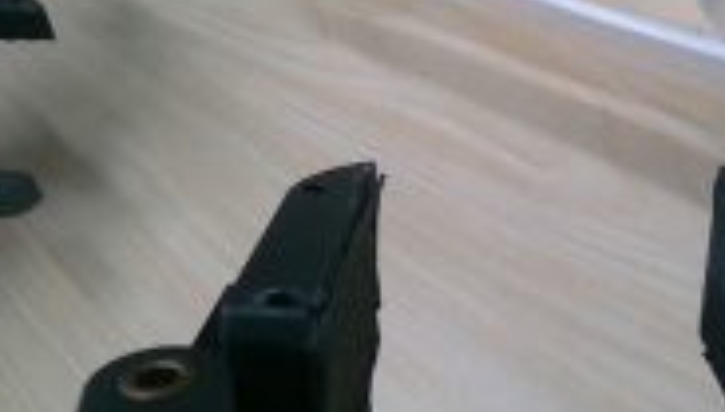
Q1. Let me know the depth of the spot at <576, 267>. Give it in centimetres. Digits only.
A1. 22.7

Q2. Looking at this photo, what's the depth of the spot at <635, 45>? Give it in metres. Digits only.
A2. 0.197

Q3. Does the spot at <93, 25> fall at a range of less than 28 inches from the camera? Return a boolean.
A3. True

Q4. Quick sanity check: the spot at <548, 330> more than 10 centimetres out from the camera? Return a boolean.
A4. True

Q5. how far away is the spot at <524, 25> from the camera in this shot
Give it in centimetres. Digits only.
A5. 25.3

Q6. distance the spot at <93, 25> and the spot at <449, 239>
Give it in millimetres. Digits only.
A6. 247

